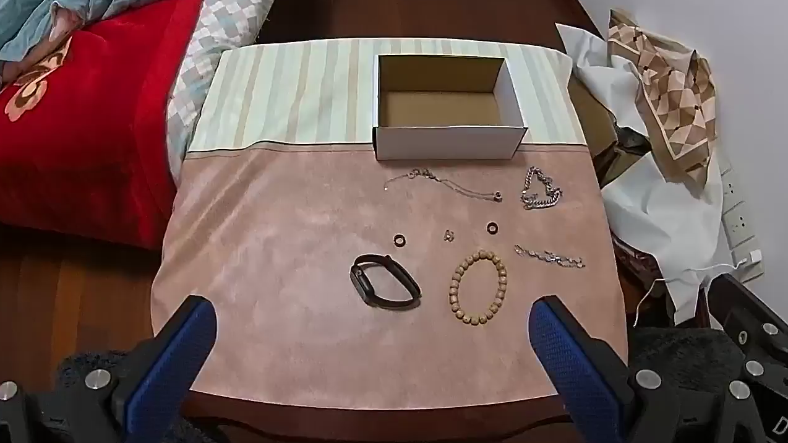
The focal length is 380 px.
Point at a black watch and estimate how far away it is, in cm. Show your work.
Location: (400, 274)
Edge pixels: (352, 281), (415, 281)
Span in pixels = 415 − 352 = 63 px
Actual span ≈ 6.9 cm
Distance from the camera = focal length × actual span ÷ span in pixels = 380 × 6.9 ÷ 63 = 41.6 cm
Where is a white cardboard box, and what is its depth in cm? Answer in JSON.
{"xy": [438, 106], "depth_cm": 51.8}
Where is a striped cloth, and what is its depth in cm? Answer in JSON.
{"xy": [307, 92], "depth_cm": 53.8}
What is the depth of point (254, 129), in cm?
51.2
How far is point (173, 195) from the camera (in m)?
0.532
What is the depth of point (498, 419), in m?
0.335
